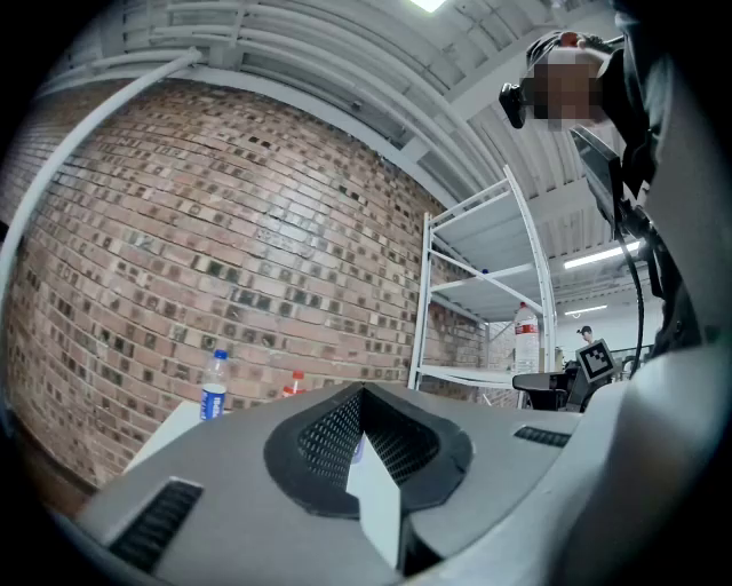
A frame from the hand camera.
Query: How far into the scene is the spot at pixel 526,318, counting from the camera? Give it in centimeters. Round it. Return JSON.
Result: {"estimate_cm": 61}
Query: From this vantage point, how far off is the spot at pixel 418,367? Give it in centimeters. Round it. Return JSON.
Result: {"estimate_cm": 80}
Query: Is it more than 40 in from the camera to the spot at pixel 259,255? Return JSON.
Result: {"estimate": false}
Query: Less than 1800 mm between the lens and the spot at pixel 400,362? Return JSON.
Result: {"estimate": true}
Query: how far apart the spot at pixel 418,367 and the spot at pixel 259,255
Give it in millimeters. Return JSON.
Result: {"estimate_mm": 864}
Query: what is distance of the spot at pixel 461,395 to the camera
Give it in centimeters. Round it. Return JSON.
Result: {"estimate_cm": 110}
